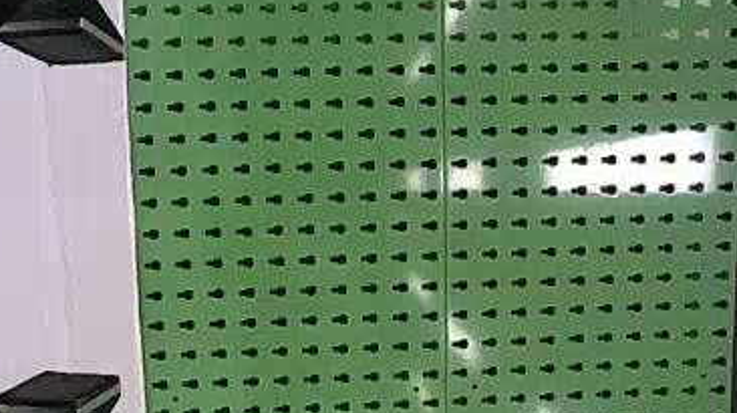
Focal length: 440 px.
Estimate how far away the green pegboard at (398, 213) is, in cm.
73.2
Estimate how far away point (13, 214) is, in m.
0.558
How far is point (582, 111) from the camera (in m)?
0.705
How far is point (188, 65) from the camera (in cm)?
68.5
